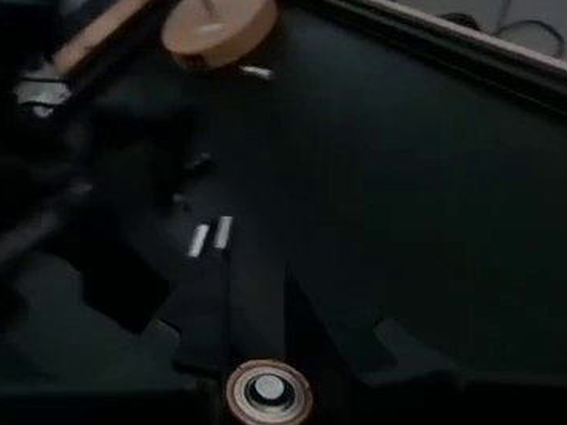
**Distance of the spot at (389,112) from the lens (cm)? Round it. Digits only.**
46

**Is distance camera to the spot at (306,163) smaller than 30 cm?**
No.

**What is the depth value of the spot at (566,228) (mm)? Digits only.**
355

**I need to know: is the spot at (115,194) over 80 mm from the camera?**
Yes.

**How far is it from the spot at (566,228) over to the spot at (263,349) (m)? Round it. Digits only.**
0.21

